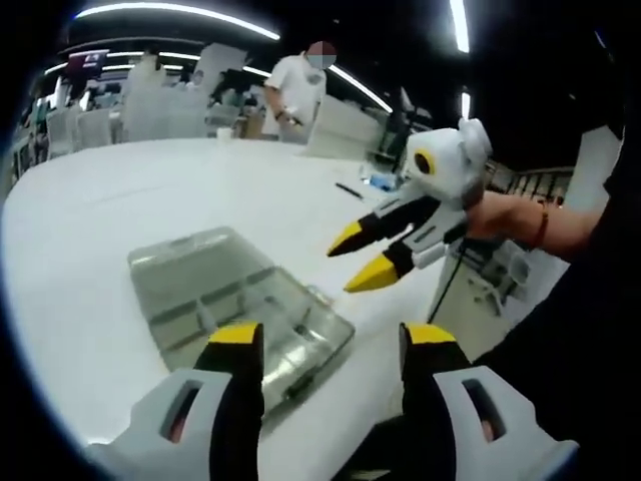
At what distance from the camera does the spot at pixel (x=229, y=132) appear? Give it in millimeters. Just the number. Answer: 834
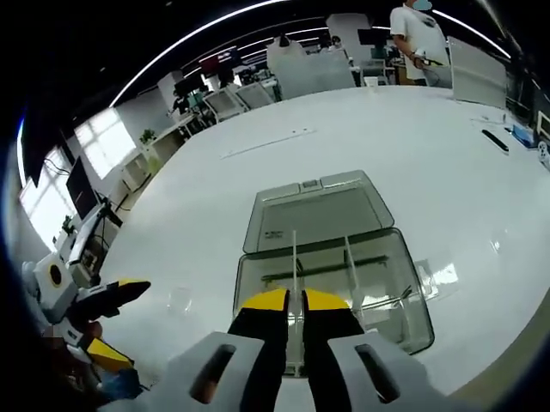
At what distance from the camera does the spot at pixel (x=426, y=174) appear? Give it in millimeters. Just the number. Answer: 243
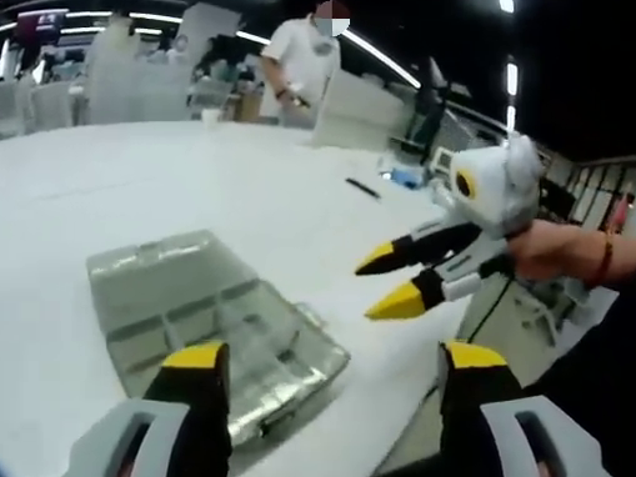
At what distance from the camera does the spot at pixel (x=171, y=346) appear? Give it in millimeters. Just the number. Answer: 196
